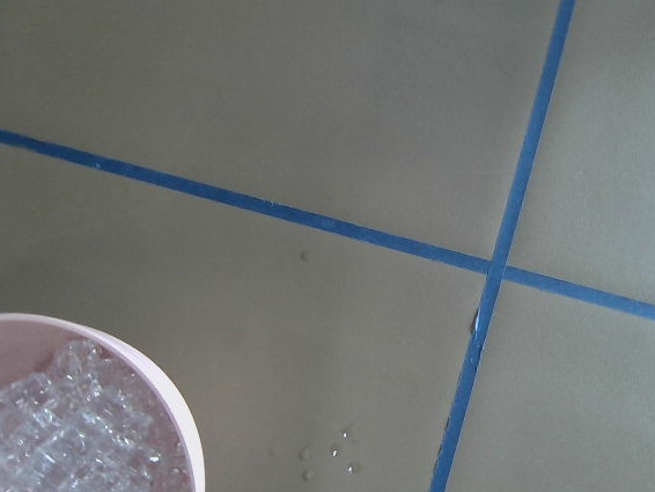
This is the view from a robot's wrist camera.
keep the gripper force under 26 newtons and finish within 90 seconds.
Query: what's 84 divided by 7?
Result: 84 divided by 7 is 12.
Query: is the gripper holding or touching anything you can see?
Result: no, nothing is being held or touched in view.
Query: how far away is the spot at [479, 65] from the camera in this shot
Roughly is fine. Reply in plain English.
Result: Approximately 38 cm.
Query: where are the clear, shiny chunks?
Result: in the pink container
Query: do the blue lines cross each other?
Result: yes, two blue lines cross each other.
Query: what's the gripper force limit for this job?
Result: the gripper force should stay under 26 newtons.
